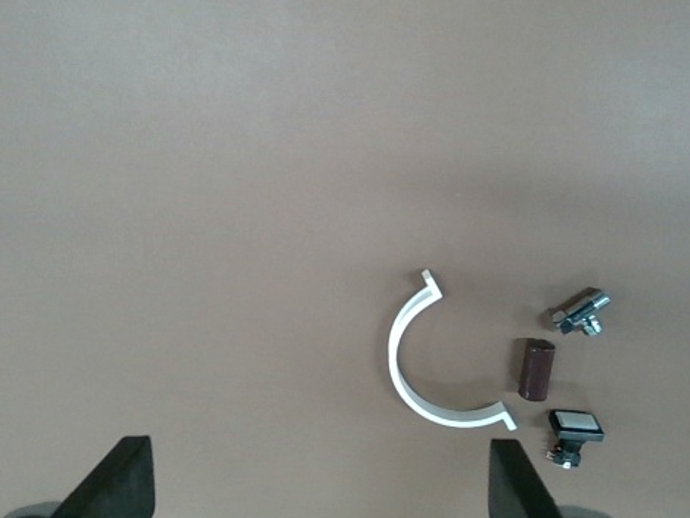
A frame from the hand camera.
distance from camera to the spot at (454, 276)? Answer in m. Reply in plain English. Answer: The estimated depth of the spot at (454, 276) from the camera is 0.599 m.
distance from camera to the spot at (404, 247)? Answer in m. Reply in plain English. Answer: The estimated depth of the spot at (404, 247) from the camera is 0.592 m.
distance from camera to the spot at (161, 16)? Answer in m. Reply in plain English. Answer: The estimated depth of the spot at (161, 16) from the camera is 0.545 m.
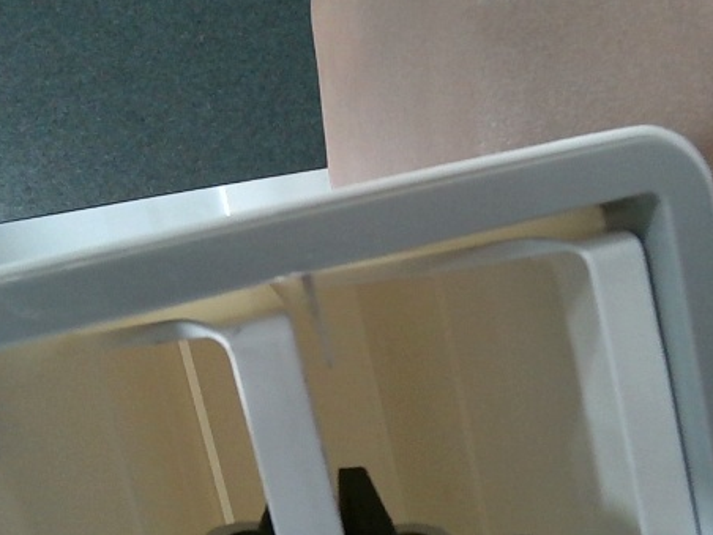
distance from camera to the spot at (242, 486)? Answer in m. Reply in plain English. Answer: The estimated depth of the spot at (242, 486) from the camera is 0.188 m.
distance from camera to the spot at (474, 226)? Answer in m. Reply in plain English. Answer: The estimated depth of the spot at (474, 226) from the camera is 0.105 m.
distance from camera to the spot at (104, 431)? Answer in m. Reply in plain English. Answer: The estimated depth of the spot at (104, 431) from the camera is 0.145 m.
